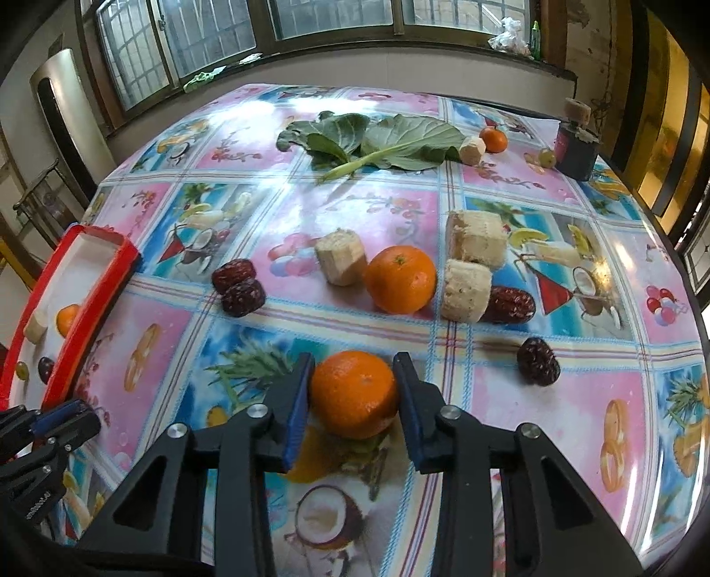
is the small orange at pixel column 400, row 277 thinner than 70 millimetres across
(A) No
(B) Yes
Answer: B
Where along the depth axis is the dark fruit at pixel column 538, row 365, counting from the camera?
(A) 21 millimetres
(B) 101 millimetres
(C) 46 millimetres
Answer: B
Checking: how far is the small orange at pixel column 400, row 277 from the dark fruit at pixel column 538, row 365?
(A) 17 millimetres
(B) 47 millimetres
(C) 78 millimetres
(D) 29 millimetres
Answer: C
